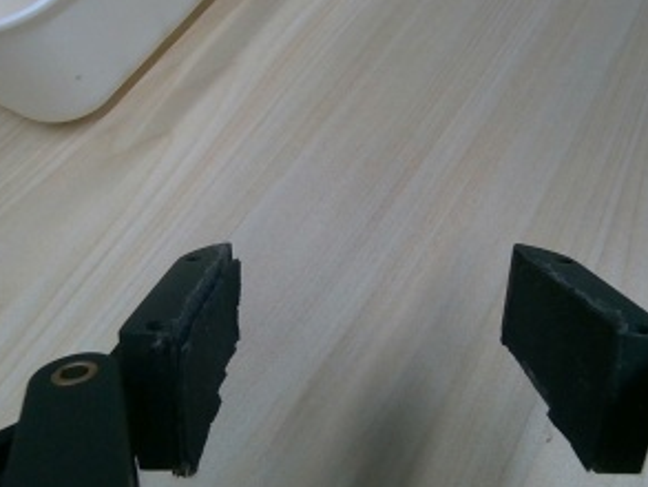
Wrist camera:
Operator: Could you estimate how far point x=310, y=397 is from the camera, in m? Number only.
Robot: 0.136
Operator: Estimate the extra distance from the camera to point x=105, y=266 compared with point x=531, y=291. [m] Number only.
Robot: 0.071
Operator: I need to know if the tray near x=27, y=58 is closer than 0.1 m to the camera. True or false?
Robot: false
